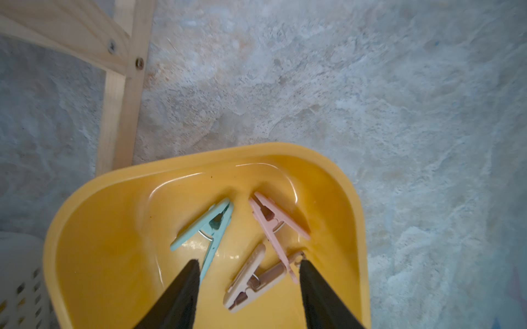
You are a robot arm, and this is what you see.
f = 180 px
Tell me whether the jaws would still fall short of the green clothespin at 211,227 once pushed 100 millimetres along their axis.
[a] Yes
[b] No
[b]
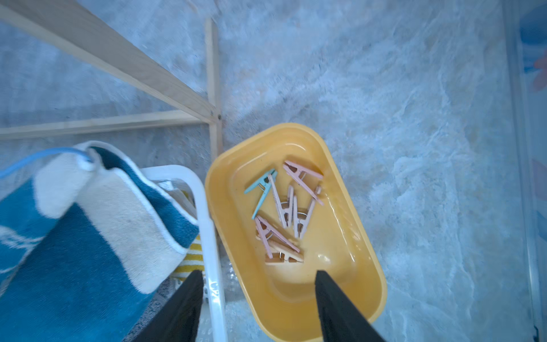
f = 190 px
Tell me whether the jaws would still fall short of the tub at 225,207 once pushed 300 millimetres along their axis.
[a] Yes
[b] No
[b]
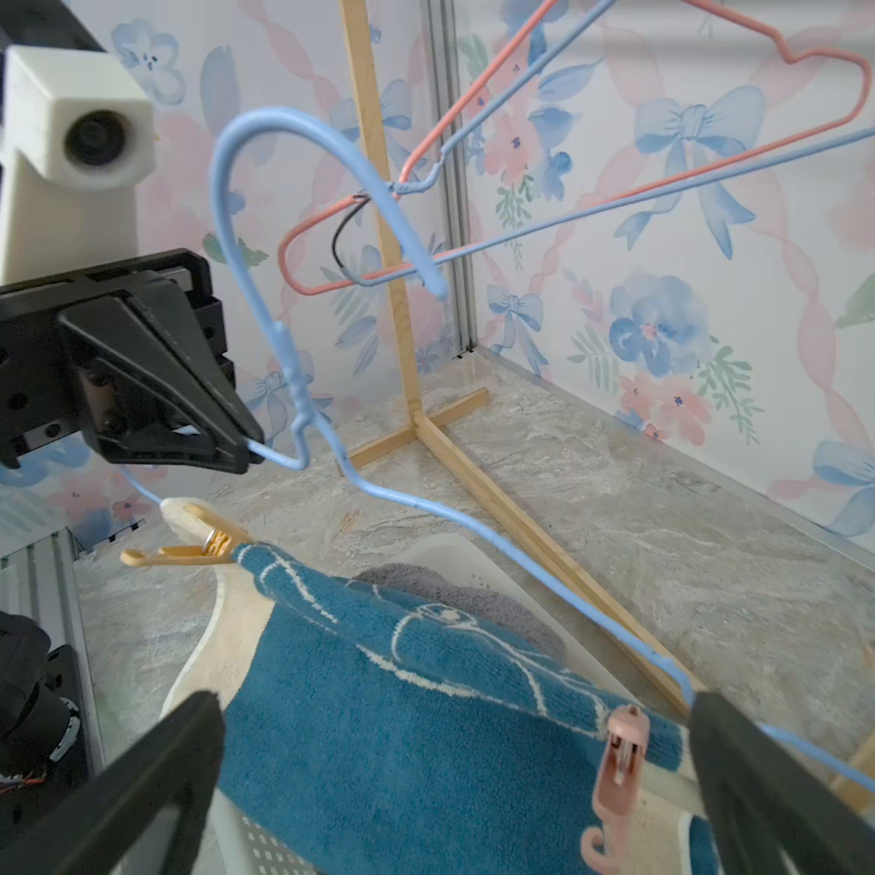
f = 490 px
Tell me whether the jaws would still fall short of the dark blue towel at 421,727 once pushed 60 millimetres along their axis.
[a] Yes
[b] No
[a]
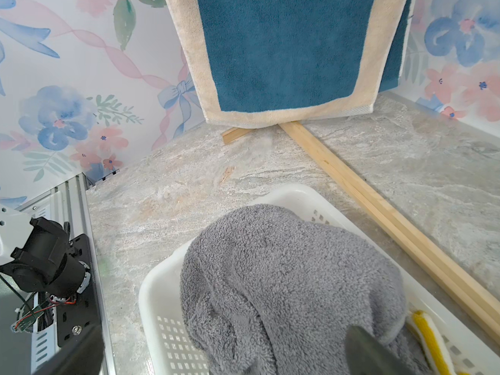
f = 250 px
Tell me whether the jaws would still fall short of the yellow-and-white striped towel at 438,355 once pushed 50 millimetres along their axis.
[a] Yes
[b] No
[a]
